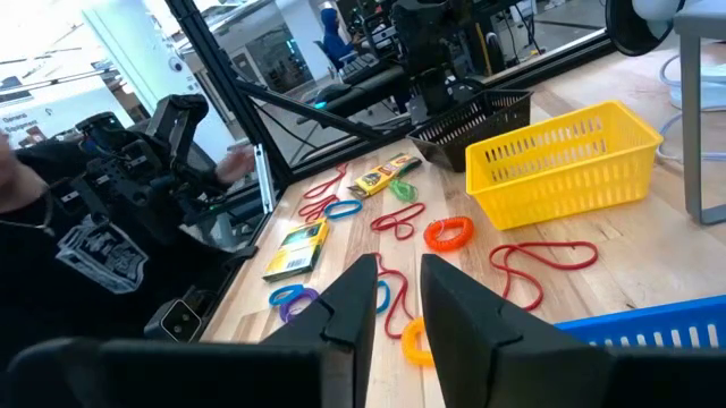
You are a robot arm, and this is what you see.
<question>Is the small yellow slotted plastic bin at (563,168) still farther away than 9 cm along the line the tool tip is pointing? Write 1 for yes and 0 for no.</question>
<answer>1</answer>
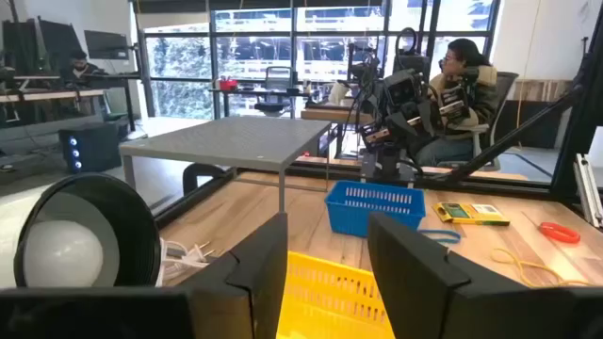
<question>Is the yellow bin at (334,309) still farther away than 39 cm along the line the tool tip is pointing? Write 1 for yes and 0 for no.</question>
<answer>0</answer>
